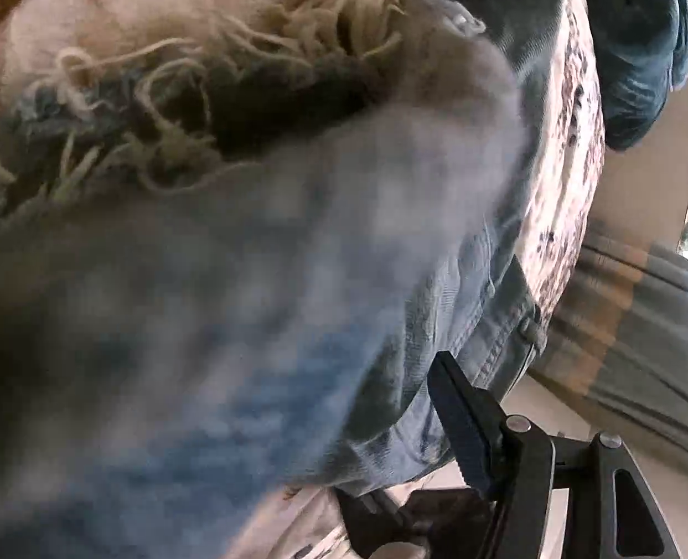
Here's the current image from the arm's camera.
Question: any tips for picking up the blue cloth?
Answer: pinch a thick fold, avoid loose threads

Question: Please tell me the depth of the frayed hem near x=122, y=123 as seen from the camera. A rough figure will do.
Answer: 67 mm

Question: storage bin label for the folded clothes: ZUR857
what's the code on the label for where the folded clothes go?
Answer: the code is ZUR857.

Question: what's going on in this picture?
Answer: a black gripper is right by some worn denim with frayed threads, with patterned fabric and a grey cloth behind it.

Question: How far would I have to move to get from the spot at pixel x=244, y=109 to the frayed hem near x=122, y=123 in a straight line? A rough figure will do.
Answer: 37 mm

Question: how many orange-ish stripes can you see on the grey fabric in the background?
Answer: there's one orange-ish stripe on it.

